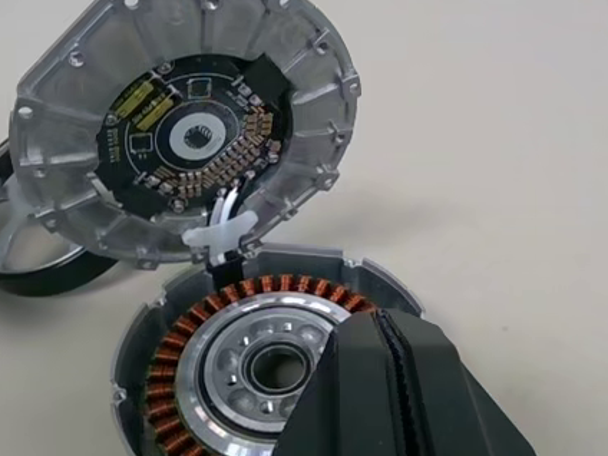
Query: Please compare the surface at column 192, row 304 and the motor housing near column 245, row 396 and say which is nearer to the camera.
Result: The motor housing near column 245, row 396.
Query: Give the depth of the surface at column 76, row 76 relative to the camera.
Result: 13.1 cm.
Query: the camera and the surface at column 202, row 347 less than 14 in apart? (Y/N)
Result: Y.
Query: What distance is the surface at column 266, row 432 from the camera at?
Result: 14.9 cm.
